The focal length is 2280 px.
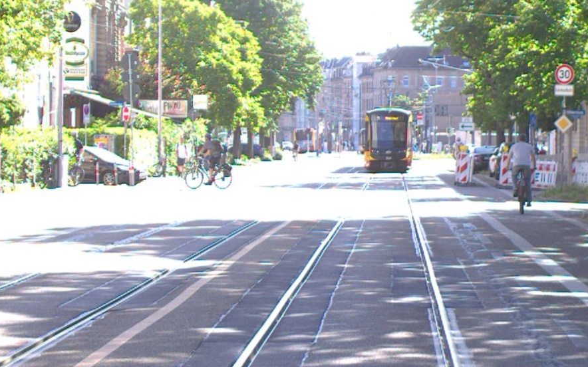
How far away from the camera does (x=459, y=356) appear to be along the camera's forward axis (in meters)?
16.7

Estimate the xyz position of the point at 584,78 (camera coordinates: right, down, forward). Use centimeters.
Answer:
(864, -312, 6778)

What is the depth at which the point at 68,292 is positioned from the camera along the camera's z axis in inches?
909

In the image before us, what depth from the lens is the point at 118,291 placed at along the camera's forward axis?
23382mm

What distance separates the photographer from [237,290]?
23339 millimetres

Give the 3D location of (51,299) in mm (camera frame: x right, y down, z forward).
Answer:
(-2347, 1119, 22108)

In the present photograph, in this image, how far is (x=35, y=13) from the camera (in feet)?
177

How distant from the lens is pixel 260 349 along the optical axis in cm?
1704

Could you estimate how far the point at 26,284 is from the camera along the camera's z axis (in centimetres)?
2449

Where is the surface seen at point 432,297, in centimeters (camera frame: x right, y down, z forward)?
(138, 113, 2269)

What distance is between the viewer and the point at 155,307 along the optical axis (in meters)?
21.3

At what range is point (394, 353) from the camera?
16.8 meters

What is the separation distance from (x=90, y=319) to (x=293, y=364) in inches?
159

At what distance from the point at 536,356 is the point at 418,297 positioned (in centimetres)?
607

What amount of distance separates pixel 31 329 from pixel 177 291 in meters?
4.96
